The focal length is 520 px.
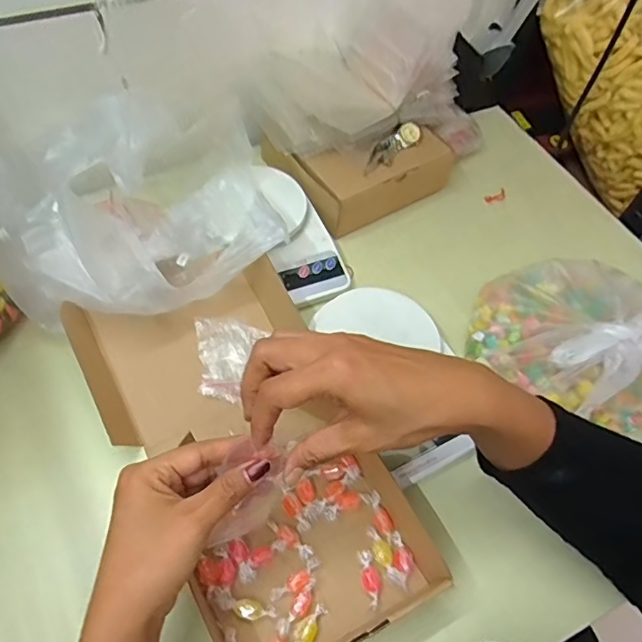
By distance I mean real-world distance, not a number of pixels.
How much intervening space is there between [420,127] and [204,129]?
0.234m

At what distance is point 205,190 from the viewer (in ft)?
1.775

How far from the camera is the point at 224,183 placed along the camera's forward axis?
0.543 metres

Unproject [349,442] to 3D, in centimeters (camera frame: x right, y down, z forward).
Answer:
(1.6, 7.2, 30.5)

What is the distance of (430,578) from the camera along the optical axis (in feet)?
1.289

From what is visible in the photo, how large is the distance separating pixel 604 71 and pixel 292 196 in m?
0.379

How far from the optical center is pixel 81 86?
1.690 ft

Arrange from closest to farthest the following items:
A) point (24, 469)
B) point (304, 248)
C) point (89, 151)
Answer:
point (89, 151)
point (24, 469)
point (304, 248)

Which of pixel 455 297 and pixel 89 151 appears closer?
pixel 89 151

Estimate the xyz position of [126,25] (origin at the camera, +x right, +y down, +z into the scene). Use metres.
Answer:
(-0.179, -0.270, 0.499)

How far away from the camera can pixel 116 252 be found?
17.22 inches

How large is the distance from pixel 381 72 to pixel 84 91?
0.298 metres

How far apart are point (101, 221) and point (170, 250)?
0.075 m

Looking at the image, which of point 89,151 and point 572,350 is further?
point 572,350

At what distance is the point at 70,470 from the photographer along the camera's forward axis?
42.3 cm

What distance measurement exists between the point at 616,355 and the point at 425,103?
0.324 metres

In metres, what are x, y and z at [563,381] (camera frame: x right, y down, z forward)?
(0.209, 0.054, 0.461)

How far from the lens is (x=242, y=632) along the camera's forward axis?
35.9 cm

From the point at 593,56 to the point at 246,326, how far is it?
1.601 feet

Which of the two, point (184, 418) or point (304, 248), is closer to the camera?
point (184, 418)

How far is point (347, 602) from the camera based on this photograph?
14.83 inches

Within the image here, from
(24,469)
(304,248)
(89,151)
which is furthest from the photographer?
(304,248)

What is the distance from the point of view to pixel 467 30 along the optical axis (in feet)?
2.271
